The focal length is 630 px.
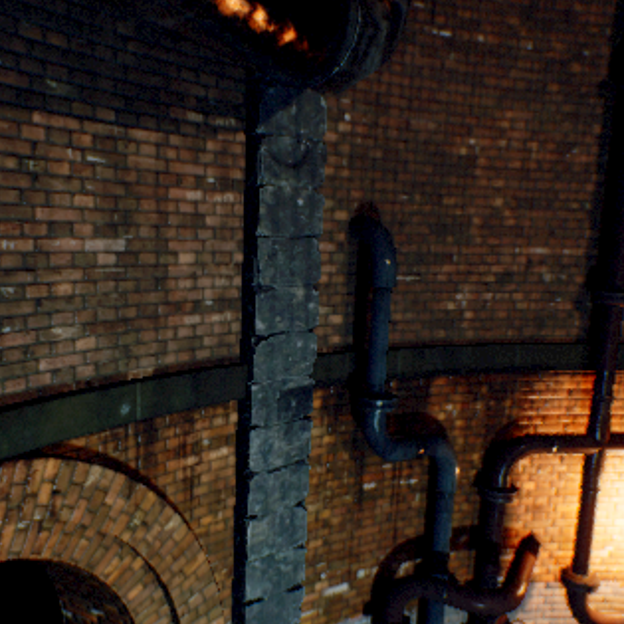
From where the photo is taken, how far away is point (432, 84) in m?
6.04

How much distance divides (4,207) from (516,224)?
4.93 meters

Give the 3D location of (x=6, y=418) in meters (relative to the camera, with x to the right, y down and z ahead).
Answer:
(-1.75, 0.61, 3.40)

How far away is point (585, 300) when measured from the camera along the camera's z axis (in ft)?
23.0

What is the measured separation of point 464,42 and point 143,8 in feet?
14.6

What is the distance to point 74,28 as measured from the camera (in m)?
3.72

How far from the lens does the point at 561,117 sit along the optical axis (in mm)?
6656

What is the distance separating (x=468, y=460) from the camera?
6802 mm

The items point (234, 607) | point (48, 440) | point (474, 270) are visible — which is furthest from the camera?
point (474, 270)

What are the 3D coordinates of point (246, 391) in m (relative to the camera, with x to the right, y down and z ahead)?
(-0.55, 0.65, 5.04)

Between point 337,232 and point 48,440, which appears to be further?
point 337,232

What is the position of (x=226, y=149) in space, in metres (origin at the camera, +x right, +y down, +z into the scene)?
(-0.67, -1.21, 4.80)

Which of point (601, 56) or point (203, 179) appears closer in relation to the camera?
point (203, 179)

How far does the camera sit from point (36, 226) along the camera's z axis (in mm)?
3612

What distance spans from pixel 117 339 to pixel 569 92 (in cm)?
505

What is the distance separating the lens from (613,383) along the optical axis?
6.82 metres

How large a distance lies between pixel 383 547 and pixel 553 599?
2.34 m

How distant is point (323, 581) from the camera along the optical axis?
608 centimetres

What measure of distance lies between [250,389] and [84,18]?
9.28ft

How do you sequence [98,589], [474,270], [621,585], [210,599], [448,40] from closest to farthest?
1. [98,589]
2. [210,599]
3. [448,40]
4. [474,270]
5. [621,585]

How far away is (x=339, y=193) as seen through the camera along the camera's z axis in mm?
5634

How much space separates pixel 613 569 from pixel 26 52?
771cm
